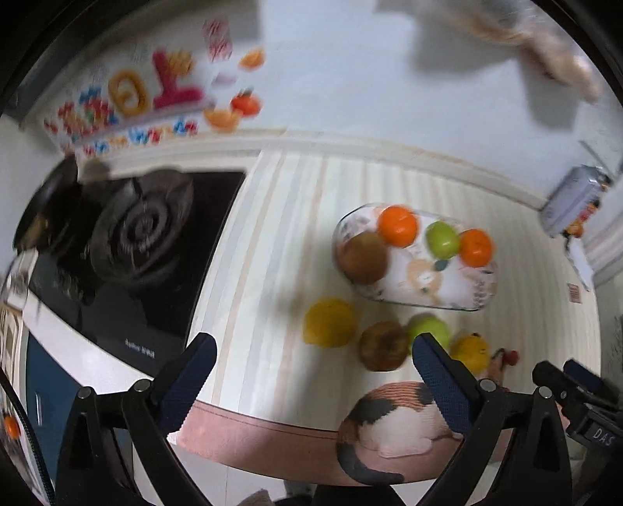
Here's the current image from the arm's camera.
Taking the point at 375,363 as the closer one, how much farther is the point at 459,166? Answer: Depth difference is 0.152 meters.
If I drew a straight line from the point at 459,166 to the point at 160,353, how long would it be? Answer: Just about 0.646 meters.
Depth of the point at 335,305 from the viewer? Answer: Its depth is about 0.266 meters.
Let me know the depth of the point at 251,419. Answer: Around 0.256 meters.
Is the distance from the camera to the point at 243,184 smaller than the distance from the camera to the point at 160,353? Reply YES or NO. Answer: NO.
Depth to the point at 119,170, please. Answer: The depth is 0.475 meters.
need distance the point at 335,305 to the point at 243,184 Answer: It comes to 0.297 meters.
